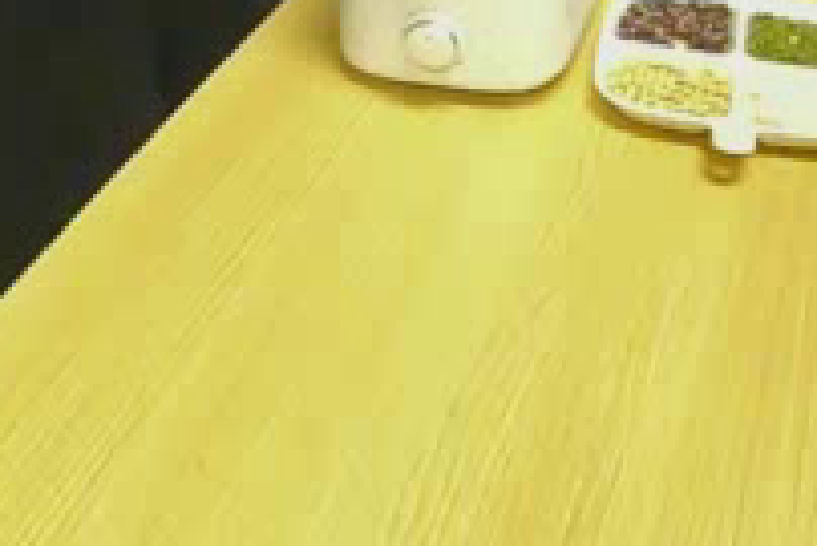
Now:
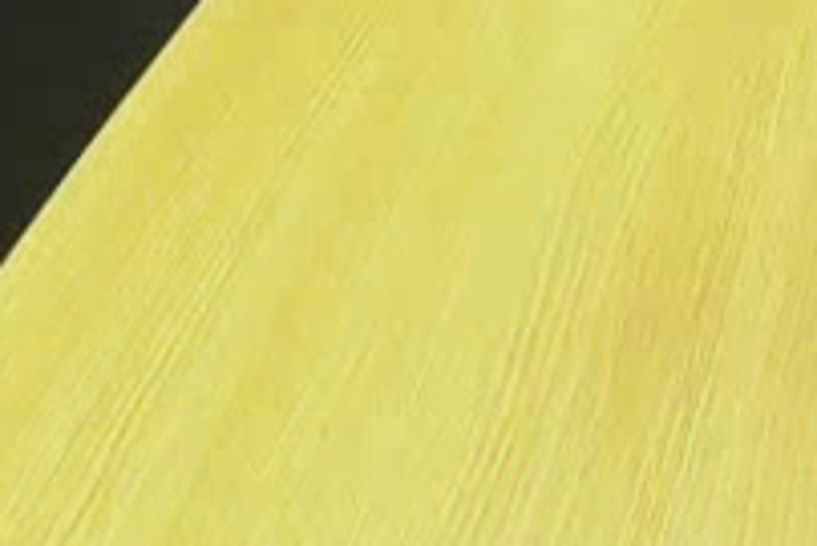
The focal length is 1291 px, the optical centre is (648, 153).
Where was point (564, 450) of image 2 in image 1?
out of view
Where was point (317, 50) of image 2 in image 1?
[204, 250]
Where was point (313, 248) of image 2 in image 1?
[184, 449]
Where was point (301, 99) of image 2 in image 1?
[184, 298]
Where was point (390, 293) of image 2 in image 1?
[258, 499]
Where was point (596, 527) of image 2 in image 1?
out of view
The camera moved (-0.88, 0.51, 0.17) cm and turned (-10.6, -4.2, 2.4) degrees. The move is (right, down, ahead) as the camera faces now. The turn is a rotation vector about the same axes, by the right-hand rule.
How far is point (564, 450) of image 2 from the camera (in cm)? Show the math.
Match in image 1: out of view, so can't triangulate
Depth by eye ≈ 40.3 cm
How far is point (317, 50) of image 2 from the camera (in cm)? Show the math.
Match in image 1: (204, 250)
Lens distortion: too large to triangulate
Depth by eye ≈ 53.9 cm
